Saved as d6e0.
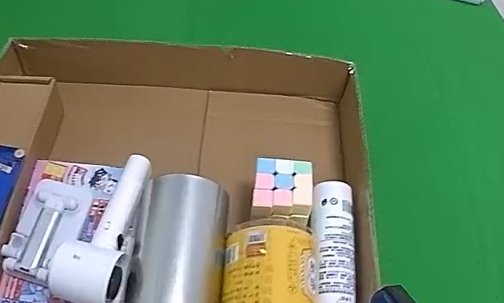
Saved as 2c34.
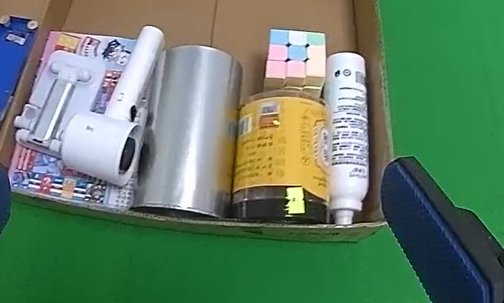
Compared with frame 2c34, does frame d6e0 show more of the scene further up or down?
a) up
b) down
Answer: a
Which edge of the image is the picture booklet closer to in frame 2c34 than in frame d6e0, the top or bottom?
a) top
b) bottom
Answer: a
